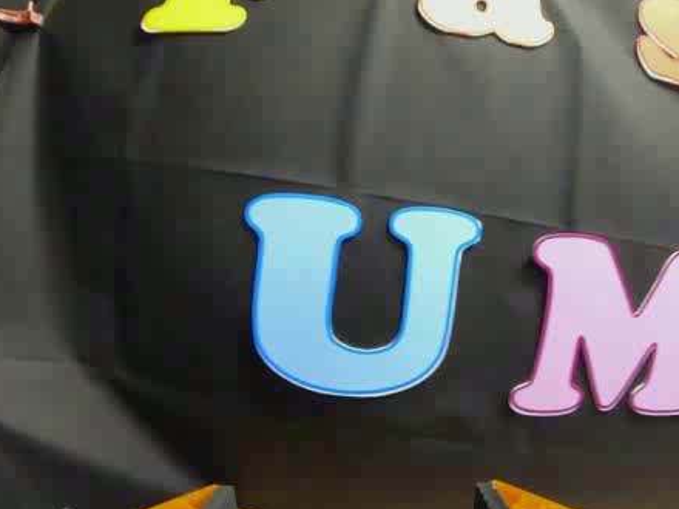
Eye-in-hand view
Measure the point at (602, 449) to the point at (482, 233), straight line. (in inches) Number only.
18.4
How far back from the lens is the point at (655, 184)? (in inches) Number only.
28.5
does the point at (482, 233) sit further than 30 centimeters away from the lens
yes
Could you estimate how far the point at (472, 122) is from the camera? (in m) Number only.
0.744
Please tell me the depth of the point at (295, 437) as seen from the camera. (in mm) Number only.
723
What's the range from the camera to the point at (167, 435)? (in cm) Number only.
75.2
